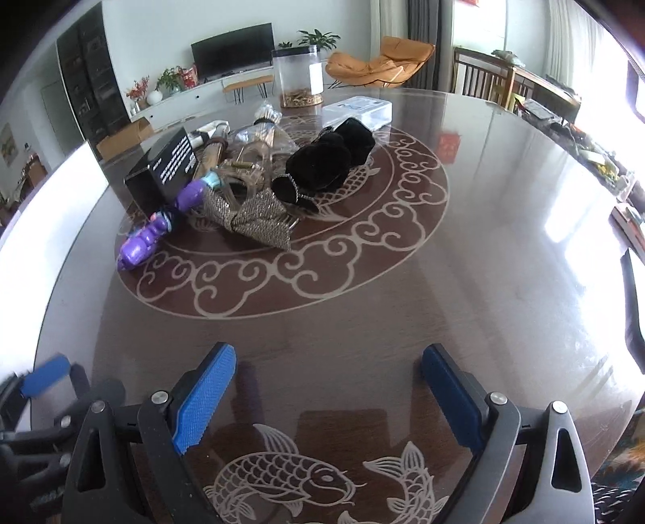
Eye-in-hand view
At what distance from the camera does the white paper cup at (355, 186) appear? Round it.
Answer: I can't answer that: there isn't a white paper cup in the photo.
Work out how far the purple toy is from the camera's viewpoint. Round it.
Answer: 14 centimetres from the camera.
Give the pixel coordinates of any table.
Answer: (403, 282)
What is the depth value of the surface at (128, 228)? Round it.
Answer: 20 centimetres or so.
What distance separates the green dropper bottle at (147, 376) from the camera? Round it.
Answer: This image doesn't seem to have a green dropper bottle in it.
